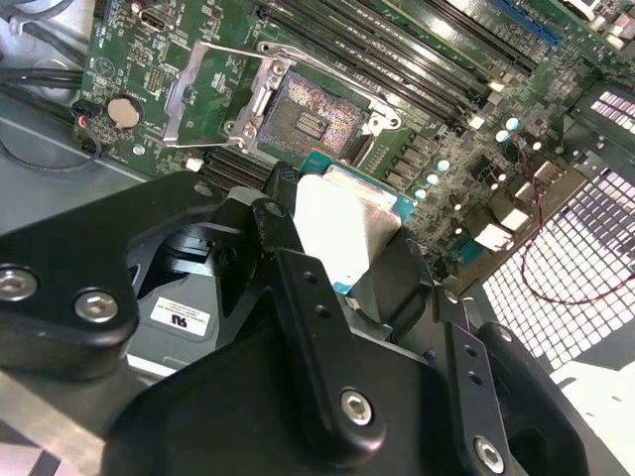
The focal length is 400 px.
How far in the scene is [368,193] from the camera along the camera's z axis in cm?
14.0

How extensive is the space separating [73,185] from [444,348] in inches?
9.77

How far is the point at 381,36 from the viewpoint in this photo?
0.751 ft

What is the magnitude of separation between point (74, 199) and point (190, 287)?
90 mm

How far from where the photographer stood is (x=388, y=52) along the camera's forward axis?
0.769 ft

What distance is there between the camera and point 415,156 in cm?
26.7

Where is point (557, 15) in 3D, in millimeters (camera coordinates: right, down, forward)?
(107, -98, 172)

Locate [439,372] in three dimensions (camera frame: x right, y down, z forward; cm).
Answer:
(2.7, 3.0, 8.7)

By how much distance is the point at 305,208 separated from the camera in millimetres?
139

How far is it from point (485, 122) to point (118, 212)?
9.63 inches

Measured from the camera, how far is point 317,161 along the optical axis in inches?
5.28

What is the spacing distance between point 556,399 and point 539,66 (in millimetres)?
219

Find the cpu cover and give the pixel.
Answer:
(185, 93)

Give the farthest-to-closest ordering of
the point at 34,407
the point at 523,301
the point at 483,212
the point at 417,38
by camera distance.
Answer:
the point at 483,212 > the point at 523,301 > the point at 417,38 > the point at 34,407

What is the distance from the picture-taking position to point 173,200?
0.305ft

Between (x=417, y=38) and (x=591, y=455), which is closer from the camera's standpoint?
(x=591, y=455)

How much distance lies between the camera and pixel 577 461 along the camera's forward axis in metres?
0.080

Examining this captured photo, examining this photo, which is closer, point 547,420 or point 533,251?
point 547,420
